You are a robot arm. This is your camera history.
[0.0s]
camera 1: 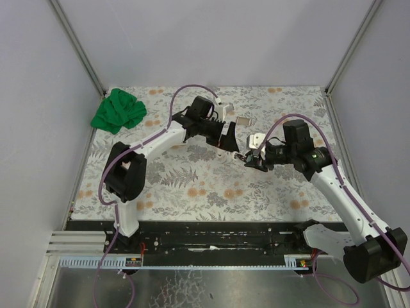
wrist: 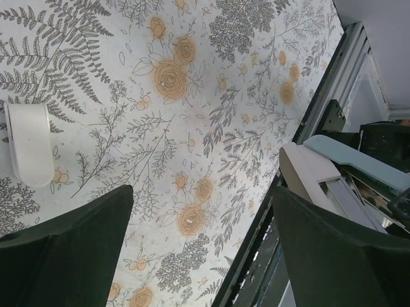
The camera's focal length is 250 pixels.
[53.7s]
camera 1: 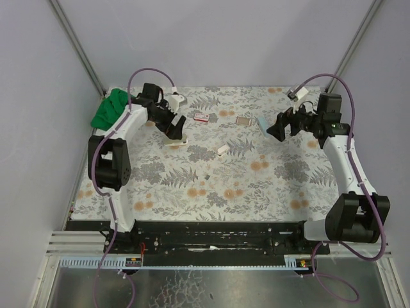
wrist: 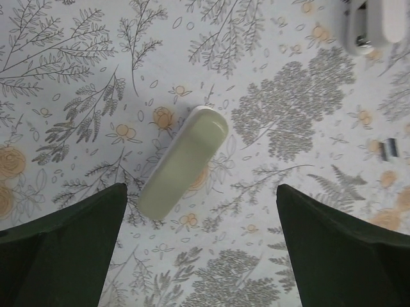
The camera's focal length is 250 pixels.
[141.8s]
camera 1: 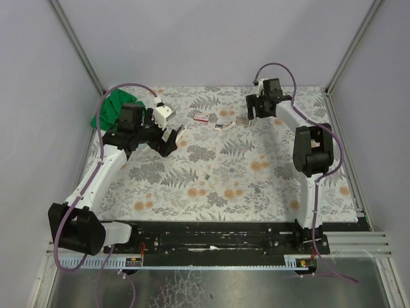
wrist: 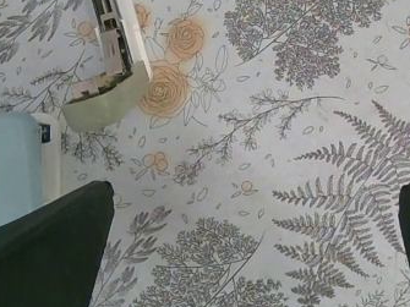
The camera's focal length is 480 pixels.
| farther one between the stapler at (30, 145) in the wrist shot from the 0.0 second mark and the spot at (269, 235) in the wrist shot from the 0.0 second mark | The spot at (269, 235) in the wrist shot from the 0.0 second mark |
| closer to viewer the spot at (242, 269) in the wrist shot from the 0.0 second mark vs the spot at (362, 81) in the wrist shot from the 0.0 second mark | The spot at (242, 269) in the wrist shot from the 0.0 second mark |
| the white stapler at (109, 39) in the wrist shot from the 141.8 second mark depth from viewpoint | 31.3 cm |
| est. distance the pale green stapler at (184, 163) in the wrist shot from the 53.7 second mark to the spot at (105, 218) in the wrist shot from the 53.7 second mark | 8.1 cm |
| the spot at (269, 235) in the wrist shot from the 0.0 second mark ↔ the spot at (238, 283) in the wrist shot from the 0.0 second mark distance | 9.4 cm |
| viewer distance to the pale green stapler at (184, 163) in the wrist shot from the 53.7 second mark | 18.8 cm |
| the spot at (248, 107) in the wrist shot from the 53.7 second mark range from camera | 23.7 cm |
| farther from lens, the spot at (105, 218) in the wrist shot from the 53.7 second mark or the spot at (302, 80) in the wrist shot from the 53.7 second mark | The spot at (302, 80) in the wrist shot from the 53.7 second mark |
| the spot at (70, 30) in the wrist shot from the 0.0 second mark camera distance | 22.4 cm |
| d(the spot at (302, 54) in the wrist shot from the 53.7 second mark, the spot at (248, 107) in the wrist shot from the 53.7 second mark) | 7.1 cm |
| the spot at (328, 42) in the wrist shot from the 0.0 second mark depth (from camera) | 49.1 cm |
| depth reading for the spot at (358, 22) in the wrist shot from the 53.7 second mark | 22.2 cm |
